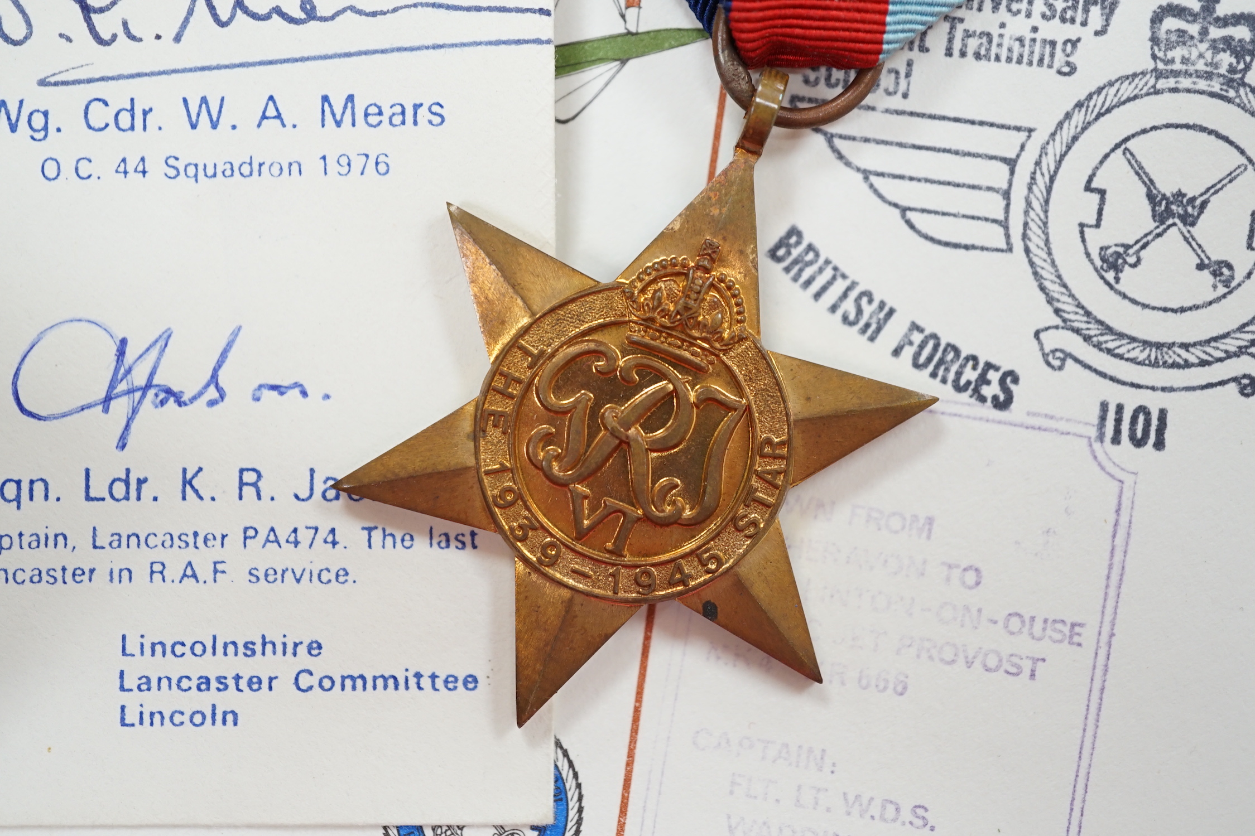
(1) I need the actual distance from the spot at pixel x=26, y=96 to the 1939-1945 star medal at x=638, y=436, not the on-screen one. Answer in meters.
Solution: 0.053 m.
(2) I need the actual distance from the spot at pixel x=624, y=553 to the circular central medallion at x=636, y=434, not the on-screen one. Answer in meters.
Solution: 0.009 m.
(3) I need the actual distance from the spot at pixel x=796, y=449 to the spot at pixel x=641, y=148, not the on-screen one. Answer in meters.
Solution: 0.026 m.
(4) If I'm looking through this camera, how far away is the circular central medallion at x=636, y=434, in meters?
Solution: 0.082 m.
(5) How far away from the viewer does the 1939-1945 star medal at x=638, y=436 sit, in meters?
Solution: 0.082 m.
